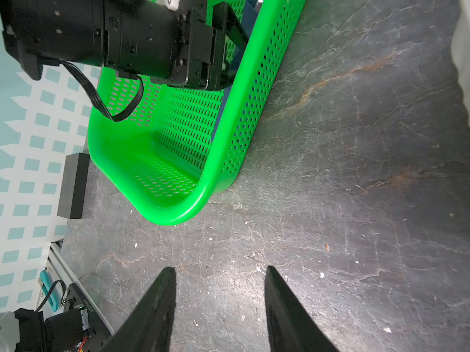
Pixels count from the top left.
Figure out whether the basket at x=180, y=210 lies left or right of the hand. left
What depth does the camera see the basket at x=180, y=210 at? (in centimeters) Just the number. 17.6
